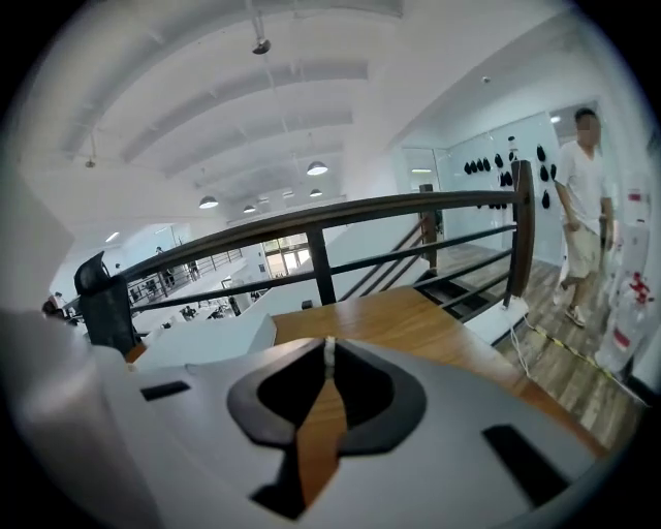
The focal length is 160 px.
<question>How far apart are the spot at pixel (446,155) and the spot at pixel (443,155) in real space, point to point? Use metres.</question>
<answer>About 0.08 m</answer>
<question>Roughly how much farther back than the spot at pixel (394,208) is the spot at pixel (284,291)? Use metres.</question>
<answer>About 1.63 m</answer>
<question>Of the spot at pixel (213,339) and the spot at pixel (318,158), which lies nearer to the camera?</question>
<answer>The spot at pixel (213,339)</answer>
